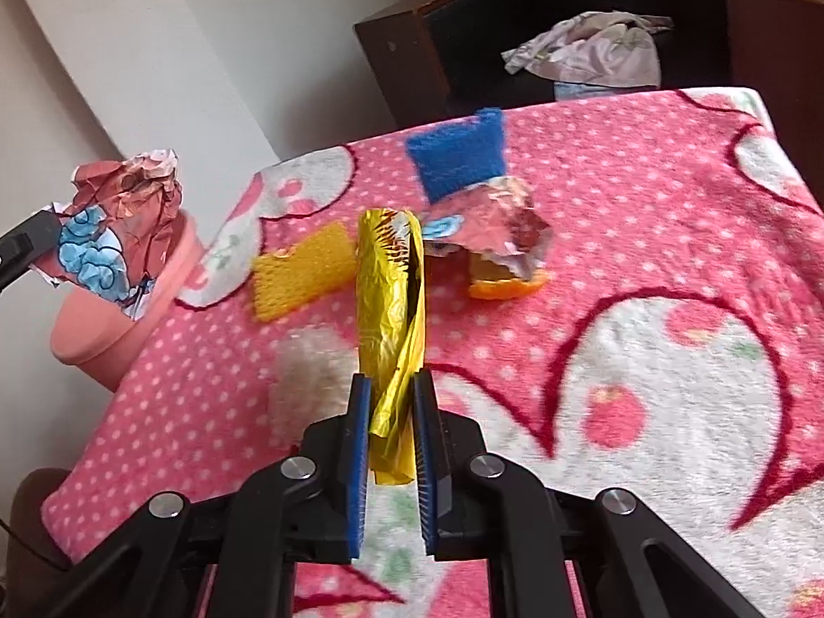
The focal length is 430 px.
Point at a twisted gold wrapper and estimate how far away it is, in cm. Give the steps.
Location: (391, 288)
Opposite edges: (358, 348), (424, 346)
Span in the image = sqrt((424 - 358)^2 + (348 - 346)^2) = 66 px
Actual span: about 1.9 cm
Distance from the camera = focal length * actual span / span in the image = 430 * 1.9 / 66 = 12.4 cm
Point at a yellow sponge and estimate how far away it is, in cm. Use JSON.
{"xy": [302, 271], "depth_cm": 30.2}
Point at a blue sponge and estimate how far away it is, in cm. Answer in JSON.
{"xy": [457, 155], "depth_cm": 23.3}
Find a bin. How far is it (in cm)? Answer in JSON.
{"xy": [120, 333], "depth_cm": 32.5}
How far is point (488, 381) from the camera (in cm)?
20.0
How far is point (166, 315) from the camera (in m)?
0.344
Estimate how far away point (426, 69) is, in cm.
79.6
